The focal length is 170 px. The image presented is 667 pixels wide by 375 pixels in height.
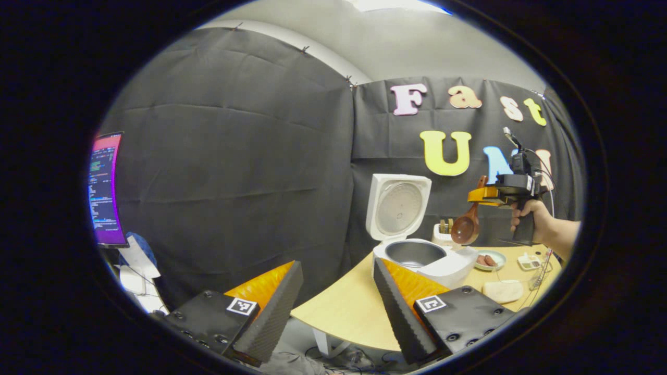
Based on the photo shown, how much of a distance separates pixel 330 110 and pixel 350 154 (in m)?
0.432

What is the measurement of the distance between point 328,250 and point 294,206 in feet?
1.474

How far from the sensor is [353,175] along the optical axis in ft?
4.237

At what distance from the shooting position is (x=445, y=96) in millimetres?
865

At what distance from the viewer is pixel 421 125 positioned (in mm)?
999

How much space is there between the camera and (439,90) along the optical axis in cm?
89.0

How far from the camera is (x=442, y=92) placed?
0.875 m

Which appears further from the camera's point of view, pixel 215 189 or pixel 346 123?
pixel 346 123

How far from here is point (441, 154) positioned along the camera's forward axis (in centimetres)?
91.0

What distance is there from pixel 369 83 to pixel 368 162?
932 millimetres

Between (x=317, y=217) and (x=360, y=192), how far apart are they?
1.378 feet

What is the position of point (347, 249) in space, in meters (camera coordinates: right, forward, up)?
(0.098, 1.238, -0.527)

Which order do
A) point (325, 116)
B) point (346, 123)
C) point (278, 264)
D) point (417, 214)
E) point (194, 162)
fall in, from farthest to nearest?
1. point (346, 123)
2. point (325, 116)
3. point (278, 264)
4. point (417, 214)
5. point (194, 162)

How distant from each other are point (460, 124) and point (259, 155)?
4.152 feet

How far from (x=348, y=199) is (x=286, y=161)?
601 mm

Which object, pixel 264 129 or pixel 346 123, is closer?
pixel 264 129

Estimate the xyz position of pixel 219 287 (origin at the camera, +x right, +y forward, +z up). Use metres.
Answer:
(-0.520, 0.486, -0.494)

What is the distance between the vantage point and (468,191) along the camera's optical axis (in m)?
0.813

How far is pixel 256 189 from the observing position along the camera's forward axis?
0.668m

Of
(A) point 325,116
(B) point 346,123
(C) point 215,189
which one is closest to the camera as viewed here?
(C) point 215,189

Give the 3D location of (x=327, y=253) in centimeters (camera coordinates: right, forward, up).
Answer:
(-4.9, 105.2, -47.9)

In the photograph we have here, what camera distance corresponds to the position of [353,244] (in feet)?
4.093

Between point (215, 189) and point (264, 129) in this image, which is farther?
point (264, 129)
